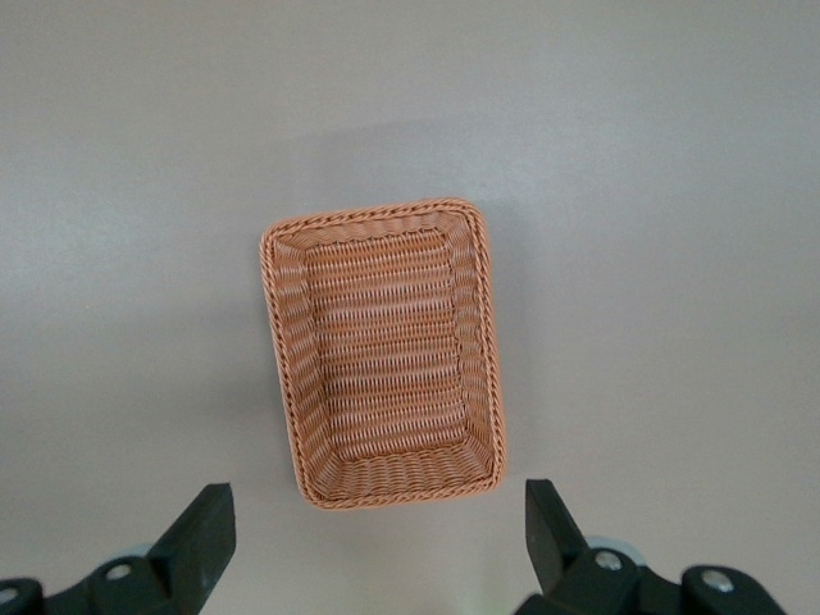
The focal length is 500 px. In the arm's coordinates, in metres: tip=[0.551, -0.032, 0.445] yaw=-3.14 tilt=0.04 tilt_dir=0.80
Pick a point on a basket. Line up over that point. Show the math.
Basket: at (377, 291)
Spot straight below the gripper: (412, 305)
Error right in the image ≈ -0.041 m
Error up in the image ≈ 0.018 m
Image right, in the arm's axes = (cos(yaw), sin(yaw)) = (cos(-3.14), sin(-3.14)) = (-1.000, -0.002)
Image up, in the arm's axes = (-sin(yaw), cos(yaw)) = (0.002, -1.000)
Move = error right × image right + error up × image up = -0.041 × (-1.000, -0.002) + 0.018 × (0.002, -1.000) = (0.041, -0.018) m
Target = tip + move = (0.551, -0.032) + (0.041, -0.018) = (0.592, -0.050) m
Length of the move = √(0.041² + (-0.018)²) = 0.045 m
Lined up before the move (within 0.02 m)? 0.045 ≥ 0.02, so no
